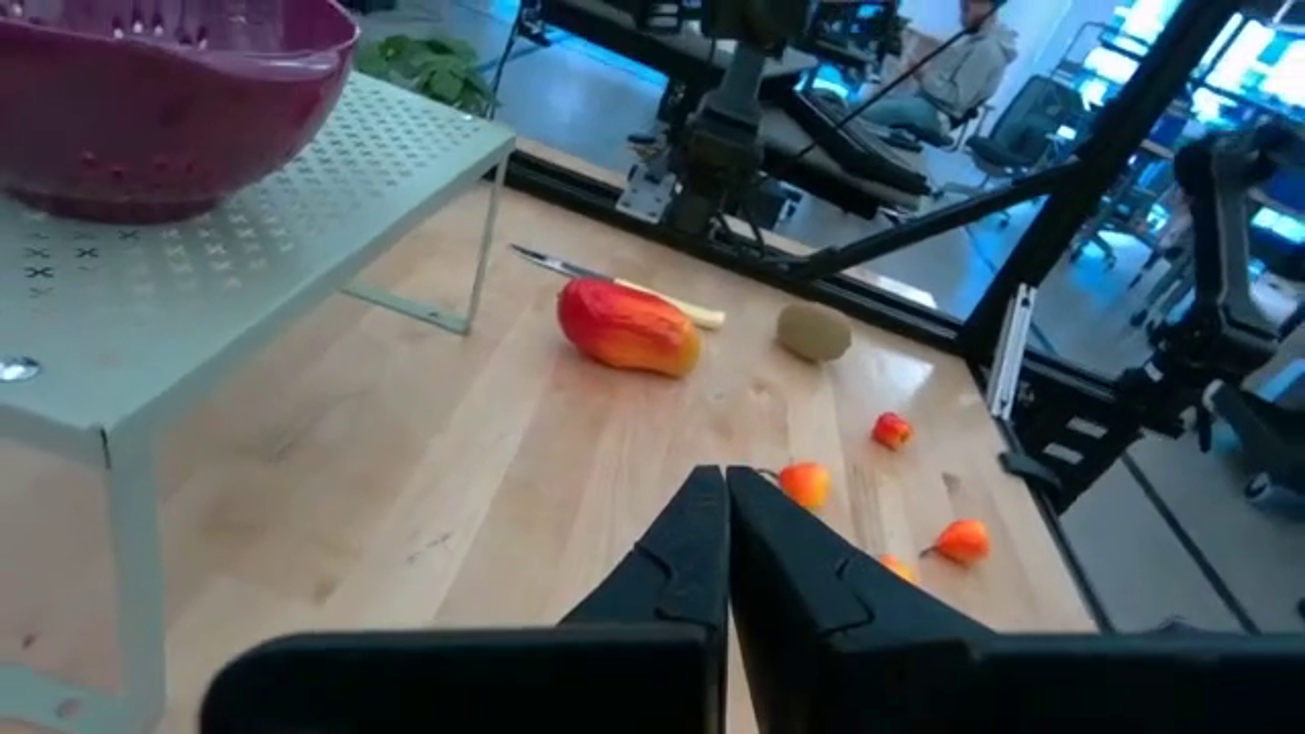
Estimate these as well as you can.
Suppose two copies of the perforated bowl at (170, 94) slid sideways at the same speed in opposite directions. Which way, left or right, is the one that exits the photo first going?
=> left
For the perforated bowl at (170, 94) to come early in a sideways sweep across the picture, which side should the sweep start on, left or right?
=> left
